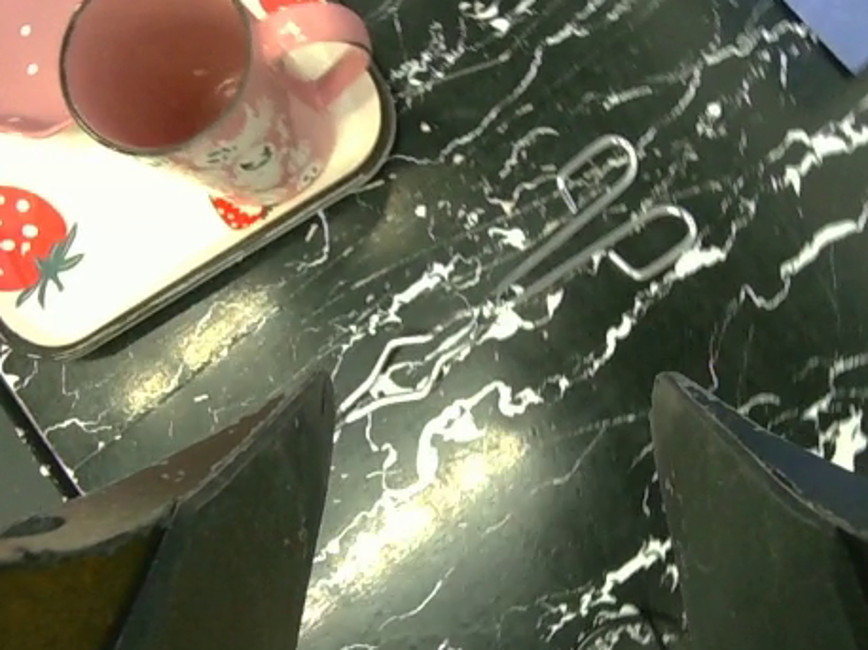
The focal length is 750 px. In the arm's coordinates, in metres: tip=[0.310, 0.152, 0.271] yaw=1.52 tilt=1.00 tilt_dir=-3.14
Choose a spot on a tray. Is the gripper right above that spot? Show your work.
Tray: pixel (133, 235)
Spot straight below the gripper: (538, 387)
Offset right in the picture ≈ -0.236 m
Offset up in the picture ≈ 0.089 m
Picture right, in the arm's axes = (cos(yaw), sin(yaw)) = (cos(1.52), sin(1.52)) = (0.051, 0.999)
Picture up, in the arm's axes = (-sin(yaw), cos(yaw)) = (-0.999, 0.051)
Move = offset right × picture right + offset up × picture up = -0.236 × (0.051, 0.999) + 0.089 × (-0.999, 0.051) = (-0.101, -0.231) m
New position = tip + move = (0.310, 0.152) + (-0.101, -0.231) = (0.209, -0.079) m
Length of the move = √((-0.101)² + (-0.231)²) = 0.252 m
Lined up (within 0.02 m)? 0.252 ≥ 0.02, so no
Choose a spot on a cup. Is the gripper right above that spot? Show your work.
Cup: pixel (179, 80)
Spot straight below the gripper: (538, 387)
Offset right in the picture ≈ -0.178 m
Offset up in the picture ≈ 0.155 m
Picture right, in the arm's axes = (cos(yaw), sin(yaw)) = (cos(1.52), sin(1.52)) = (0.051, 0.999)
Picture up, in the arm's axes = (-sin(yaw), cos(yaw)) = (-0.999, 0.051)
Move = offset right × picture right + offset up × picture up = -0.178 × (0.051, 0.999) + 0.155 × (-0.999, 0.051) = (-0.164, -0.170) m
New position = tip + move = (0.310, 0.152) + (-0.164, -0.170) = (0.146, -0.018) m
Length of the move = √((-0.164)² + (-0.170)²) = 0.236 m
Lined up (within 0.02 m)? 0.236 ≥ 0.02, so no
